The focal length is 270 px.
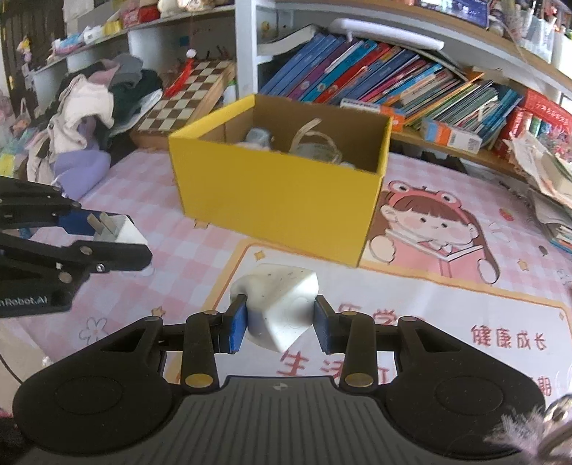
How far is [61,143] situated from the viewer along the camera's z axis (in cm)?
40.3

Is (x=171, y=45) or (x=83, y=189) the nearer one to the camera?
(x=83, y=189)

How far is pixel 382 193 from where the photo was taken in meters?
0.417

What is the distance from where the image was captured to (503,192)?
18.18 inches

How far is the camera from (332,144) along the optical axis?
39.7cm

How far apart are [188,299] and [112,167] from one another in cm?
39.6

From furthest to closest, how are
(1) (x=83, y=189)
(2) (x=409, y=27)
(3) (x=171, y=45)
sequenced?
(3) (x=171, y=45) → (2) (x=409, y=27) → (1) (x=83, y=189)

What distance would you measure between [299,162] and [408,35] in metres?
0.386

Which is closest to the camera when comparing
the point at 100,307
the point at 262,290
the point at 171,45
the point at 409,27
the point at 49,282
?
the point at 49,282

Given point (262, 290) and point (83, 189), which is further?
point (83, 189)

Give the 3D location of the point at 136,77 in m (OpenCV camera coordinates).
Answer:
(-0.366, -0.387, 0.519)

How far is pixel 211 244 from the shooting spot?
1.054 ft

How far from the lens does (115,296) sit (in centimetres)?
25.4

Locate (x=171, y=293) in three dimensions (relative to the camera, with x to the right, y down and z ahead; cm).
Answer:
(-12.0, 6.4, 26.5)

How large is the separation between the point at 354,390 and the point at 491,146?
73.8 centimetres

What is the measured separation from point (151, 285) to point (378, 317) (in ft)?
0.798

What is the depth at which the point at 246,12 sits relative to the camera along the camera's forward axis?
424 millimetres

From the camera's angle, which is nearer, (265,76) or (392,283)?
(392,283)

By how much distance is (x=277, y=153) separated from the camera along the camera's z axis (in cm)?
24.2

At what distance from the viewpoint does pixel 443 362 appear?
56 millimetres

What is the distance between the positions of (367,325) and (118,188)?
0.473 metres

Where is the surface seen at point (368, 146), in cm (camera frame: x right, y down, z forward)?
(13.2, -13.8, 40.8)

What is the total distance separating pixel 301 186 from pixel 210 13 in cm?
63.7
